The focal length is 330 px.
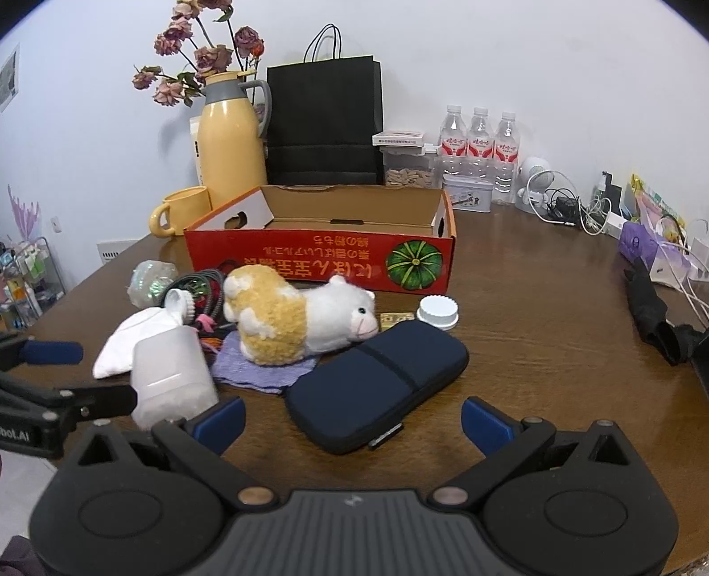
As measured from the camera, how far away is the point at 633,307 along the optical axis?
12.72 inches

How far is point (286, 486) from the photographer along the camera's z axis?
0.176m

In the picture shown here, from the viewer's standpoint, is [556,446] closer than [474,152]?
Yes

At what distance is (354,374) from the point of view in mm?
224

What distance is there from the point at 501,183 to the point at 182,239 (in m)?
0.699

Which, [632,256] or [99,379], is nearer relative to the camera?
[99,379]

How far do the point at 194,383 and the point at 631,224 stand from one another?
2.381 feet

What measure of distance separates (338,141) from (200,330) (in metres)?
0.534

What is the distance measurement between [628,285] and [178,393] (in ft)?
1.879

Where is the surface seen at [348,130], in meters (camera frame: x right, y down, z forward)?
(-0.013, -0.338, 0.656)

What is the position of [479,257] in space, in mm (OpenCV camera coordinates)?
(181, -46, 457)

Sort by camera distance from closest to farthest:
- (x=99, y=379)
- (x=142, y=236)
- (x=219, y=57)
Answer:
1. (x=99, y=379)
2. (x=219, y=57)
3. (x=142, y=236)

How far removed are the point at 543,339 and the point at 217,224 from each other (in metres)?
0.442

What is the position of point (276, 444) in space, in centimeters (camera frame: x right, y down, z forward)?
(-5.4, 10.5, 20.4)

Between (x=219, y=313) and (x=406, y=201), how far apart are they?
35.8 centimetres

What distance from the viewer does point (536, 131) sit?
0.647 metres

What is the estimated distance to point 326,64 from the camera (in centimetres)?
59.5

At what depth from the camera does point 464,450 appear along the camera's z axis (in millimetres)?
195

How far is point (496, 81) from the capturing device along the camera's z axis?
24.20 inches

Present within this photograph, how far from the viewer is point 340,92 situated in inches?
24.32

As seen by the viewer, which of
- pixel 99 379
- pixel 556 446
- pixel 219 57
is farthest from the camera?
pixel 219 57

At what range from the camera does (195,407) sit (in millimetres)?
198

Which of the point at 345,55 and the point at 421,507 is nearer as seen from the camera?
the point at 421,507
